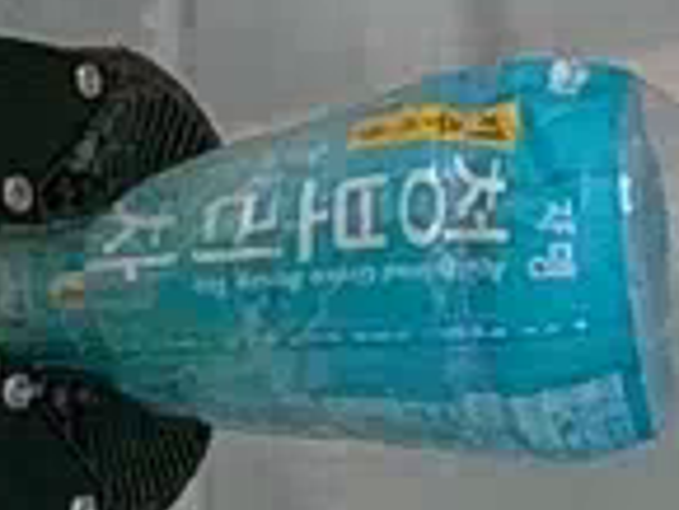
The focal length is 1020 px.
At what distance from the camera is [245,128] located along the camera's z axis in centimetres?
41.1

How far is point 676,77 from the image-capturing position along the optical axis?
0.34 metres

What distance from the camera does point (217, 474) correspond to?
0.39 m

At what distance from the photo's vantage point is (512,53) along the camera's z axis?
379 mm

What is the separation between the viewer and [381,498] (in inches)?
14.44

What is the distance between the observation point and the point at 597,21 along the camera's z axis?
0.37 metres

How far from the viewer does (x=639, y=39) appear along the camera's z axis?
36.2cm

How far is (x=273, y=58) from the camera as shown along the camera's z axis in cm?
41.4

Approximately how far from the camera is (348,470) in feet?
1.22
